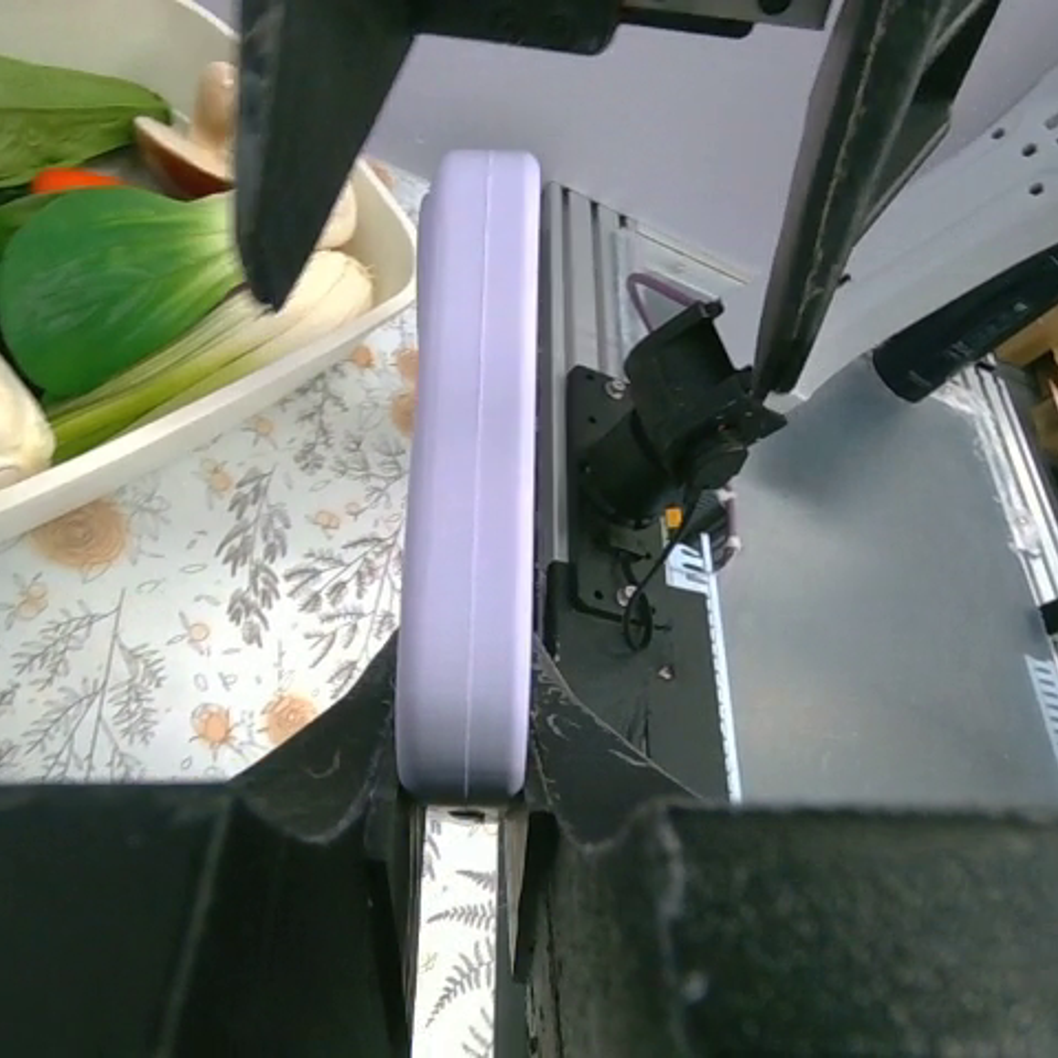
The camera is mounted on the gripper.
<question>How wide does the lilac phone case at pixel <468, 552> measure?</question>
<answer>1.2 cm</answer>
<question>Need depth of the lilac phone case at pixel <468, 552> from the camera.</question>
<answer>7.9 cm</answer>
